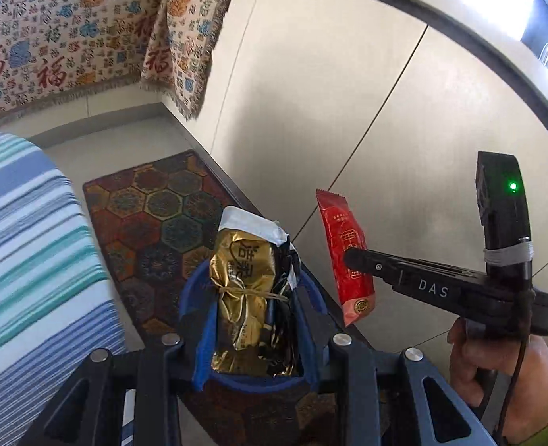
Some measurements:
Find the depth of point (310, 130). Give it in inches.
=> 18.6 in
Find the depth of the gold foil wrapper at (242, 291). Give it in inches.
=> 4.2 in
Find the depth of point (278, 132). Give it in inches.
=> 21.2 in
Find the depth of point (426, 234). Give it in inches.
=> 14.6 in
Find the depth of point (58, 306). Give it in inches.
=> 4.0 in
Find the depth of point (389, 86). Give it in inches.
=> 12.7 in
